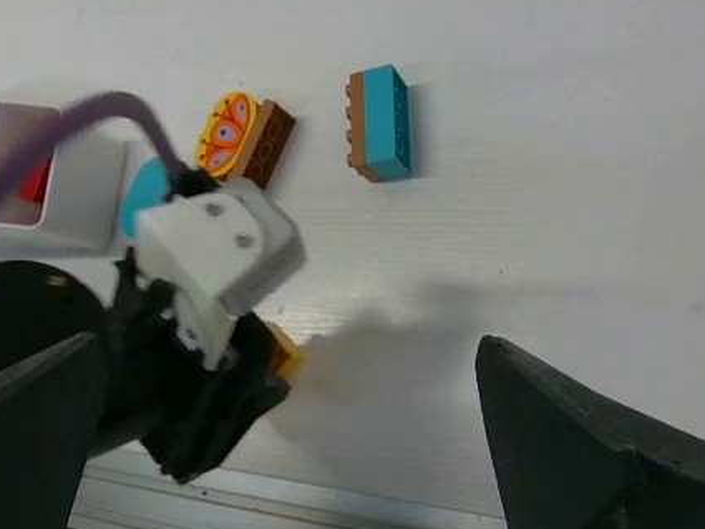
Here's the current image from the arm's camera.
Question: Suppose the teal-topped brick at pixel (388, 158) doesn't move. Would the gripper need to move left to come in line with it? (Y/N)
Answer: N.

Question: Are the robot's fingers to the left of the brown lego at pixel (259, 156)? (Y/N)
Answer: N.

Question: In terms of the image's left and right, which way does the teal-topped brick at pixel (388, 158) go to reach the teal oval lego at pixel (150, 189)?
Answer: left

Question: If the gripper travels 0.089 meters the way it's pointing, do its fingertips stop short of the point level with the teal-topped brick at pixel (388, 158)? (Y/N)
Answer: Y.

